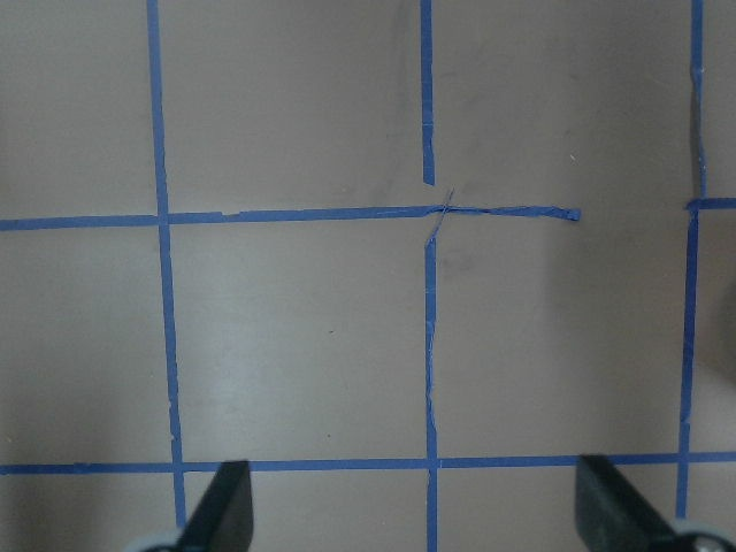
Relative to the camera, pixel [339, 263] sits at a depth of 0.487 meters.
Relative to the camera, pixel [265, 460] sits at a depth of 0.509 meters.
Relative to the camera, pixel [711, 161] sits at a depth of 0.471 meters.
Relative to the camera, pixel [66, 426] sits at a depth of 0.509 meters.
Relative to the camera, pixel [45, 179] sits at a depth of 0.483 meters.
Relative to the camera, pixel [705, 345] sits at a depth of 0.490 meters.
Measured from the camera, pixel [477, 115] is 0.470 meters away.
